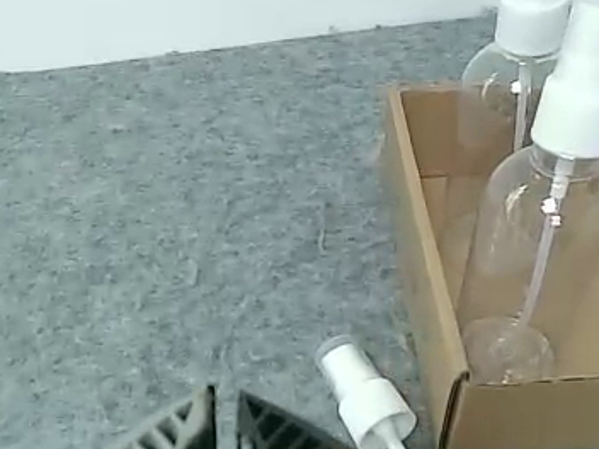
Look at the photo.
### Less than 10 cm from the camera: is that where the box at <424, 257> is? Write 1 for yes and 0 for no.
0

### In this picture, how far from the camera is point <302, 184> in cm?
35.0 cm.

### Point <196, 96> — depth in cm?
40.4 cm.

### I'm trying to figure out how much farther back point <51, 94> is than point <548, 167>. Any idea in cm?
18.6 cm.

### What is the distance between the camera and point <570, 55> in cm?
20.9 cm.

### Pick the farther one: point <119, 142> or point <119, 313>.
Point <119, 142>.

